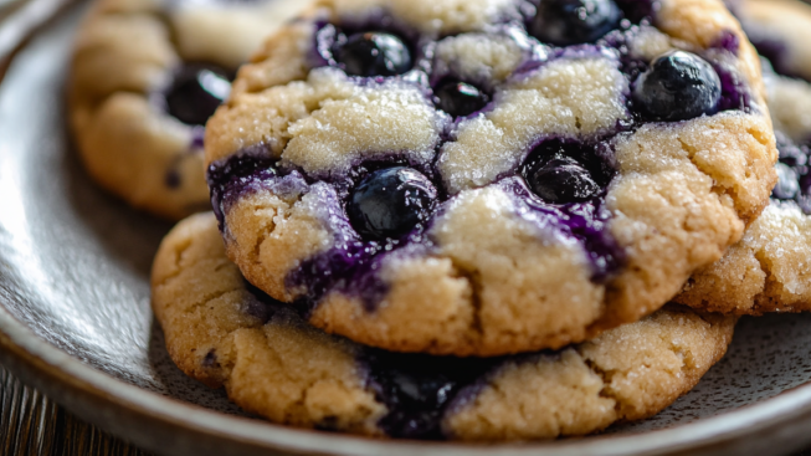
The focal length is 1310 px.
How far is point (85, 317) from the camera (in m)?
0.20
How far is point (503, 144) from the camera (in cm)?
18.6
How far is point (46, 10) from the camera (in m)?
0.25
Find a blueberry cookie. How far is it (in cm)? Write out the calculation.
Pixel: (411, 383)
Edge pixels: (163, 328), (689, 388)
Apparent size = sqrt((689 - 163)^2 + (388 - 328)^2) = 529 px
True size: about 7.3 cm
Depth = focal length * true size / apparent size = 1310 * 7.3 / 529 = 18.1 cm
